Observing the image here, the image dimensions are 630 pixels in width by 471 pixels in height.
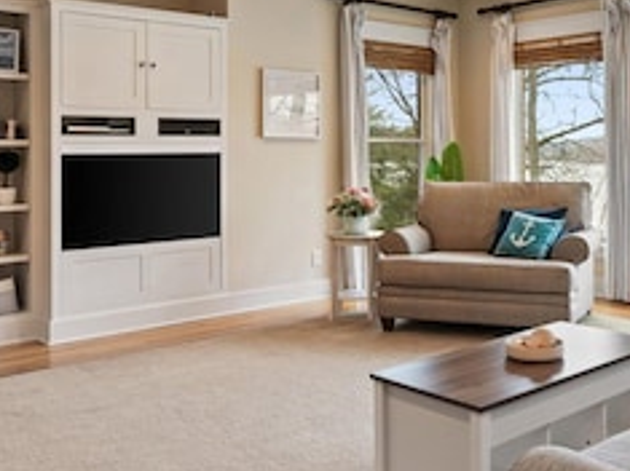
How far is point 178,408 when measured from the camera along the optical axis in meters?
3.82

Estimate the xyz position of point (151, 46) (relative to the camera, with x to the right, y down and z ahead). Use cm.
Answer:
(-105, -127, 548)

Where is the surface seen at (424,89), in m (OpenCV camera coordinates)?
(0.98, -1.28, 6.83)

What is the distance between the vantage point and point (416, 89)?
6.85m

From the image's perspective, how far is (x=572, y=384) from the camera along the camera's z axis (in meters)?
2.50

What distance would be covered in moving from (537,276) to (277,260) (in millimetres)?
2191

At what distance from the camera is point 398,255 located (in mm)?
5230

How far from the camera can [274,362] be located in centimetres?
449

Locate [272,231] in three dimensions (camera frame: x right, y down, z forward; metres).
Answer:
(-0.28, -0.05, 6.12)

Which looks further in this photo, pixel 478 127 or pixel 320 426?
pixel 478 127

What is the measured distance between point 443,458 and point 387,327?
279 centimetres

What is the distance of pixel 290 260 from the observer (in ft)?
20.4

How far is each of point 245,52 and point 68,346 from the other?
2290 millimetres

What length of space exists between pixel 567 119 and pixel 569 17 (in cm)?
85

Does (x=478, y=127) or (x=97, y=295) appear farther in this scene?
(x=478, y=127)

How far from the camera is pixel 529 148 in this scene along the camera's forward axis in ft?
21.7

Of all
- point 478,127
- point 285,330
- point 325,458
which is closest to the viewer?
point 325,458

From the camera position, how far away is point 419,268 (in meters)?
5.00

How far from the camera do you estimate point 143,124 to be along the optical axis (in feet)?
18.1

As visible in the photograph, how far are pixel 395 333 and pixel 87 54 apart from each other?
2611 millimetres

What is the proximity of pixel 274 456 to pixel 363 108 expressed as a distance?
3702 mm

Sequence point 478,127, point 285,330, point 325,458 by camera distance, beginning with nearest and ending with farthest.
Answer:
1. point 325,458
2. point 285,330
3. point 478,127
